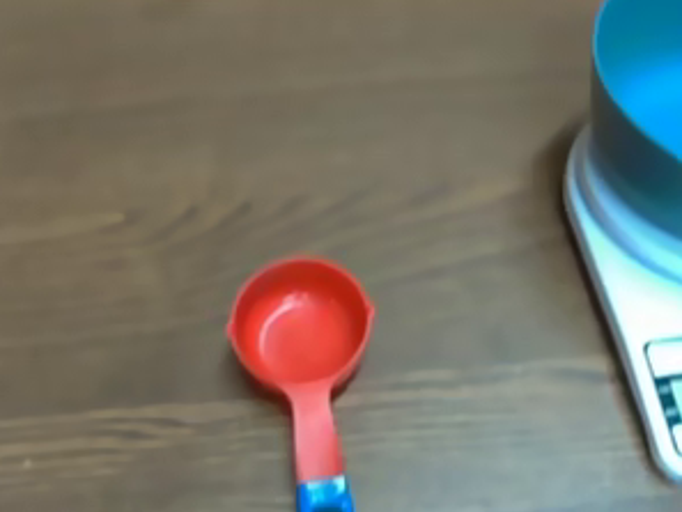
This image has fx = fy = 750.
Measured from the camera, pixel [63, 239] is 41.3 cm away.
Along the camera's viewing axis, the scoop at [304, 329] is 36.4 cm out.
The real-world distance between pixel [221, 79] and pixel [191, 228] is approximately 12.1 cm.
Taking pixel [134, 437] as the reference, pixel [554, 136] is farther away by 10.3 cm.
